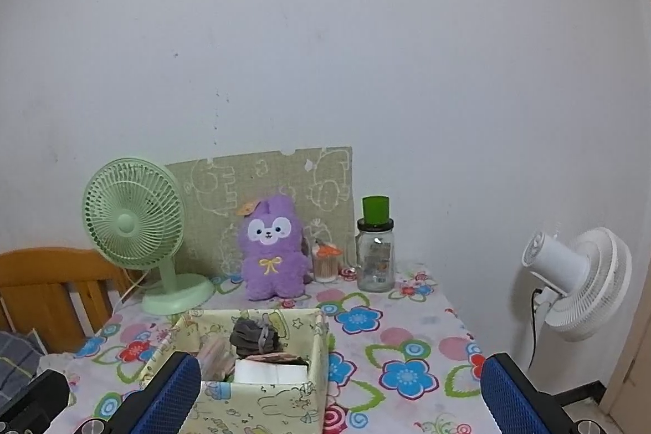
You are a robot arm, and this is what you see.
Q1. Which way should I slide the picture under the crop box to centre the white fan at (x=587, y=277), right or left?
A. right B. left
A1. B. left

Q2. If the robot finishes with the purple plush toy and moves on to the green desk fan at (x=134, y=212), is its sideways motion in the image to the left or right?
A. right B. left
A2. B. left

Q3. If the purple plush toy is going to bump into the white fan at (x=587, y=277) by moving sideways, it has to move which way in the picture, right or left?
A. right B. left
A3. A. right

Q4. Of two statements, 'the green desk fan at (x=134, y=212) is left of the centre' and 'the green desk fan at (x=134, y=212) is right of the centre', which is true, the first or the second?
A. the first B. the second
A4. A. the first

